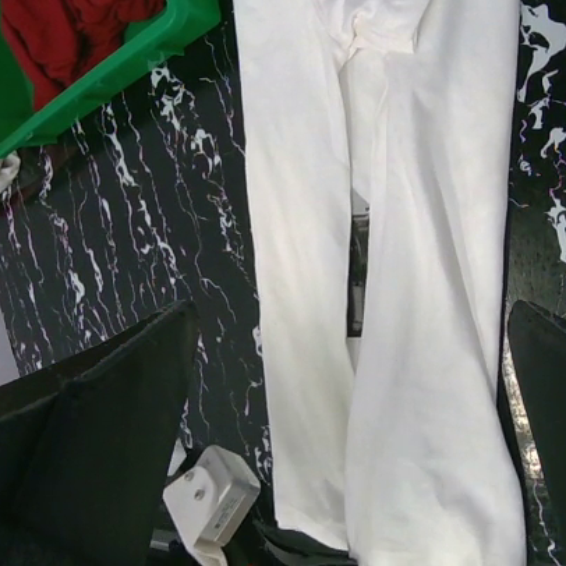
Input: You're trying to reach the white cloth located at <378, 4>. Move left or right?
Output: right
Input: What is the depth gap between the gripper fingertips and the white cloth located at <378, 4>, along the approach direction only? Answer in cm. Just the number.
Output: 28.8
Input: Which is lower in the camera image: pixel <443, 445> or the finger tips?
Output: pixel <443, 445>
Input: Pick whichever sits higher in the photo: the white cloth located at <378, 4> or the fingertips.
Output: the white cloth located at <378, 4>
